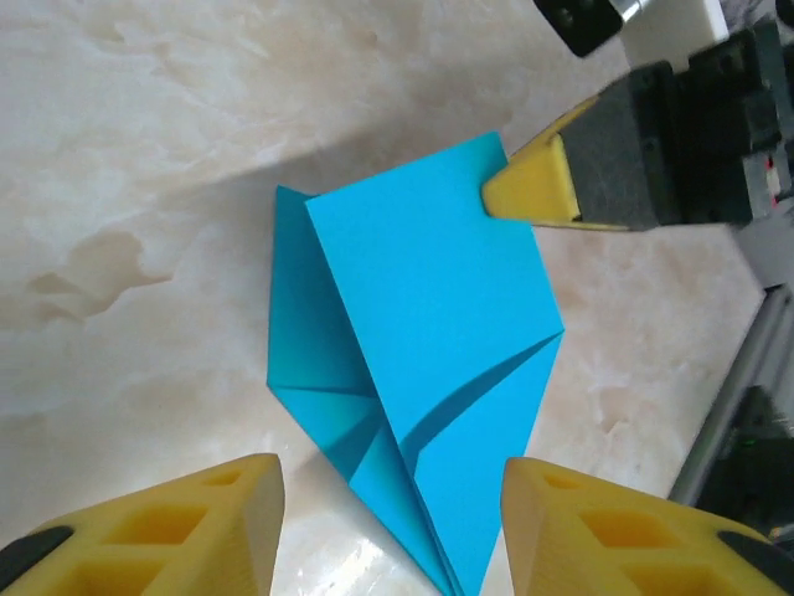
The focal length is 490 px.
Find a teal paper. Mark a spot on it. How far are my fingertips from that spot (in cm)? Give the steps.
Where the fingertips would meet: pixel (393, 480), depth ≈ 9.4 cm
Teal paper: pixel (417, 323), depth ≈ 19.3 cm
Forward = object depth - fingertip depth = 19.3 - 9.4 = 9.9 cm
Right of the fingertips ≈ 1.0 cm
Down from the fingertips ≈ -2.6 cm
Straight-line distance = √(forward² + right² + down²) = √(9.9² + 1.0² + (-2.6)²) = 10.3 cm
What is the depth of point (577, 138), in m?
0.186
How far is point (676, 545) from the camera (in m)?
0.062
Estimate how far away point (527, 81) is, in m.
0.396
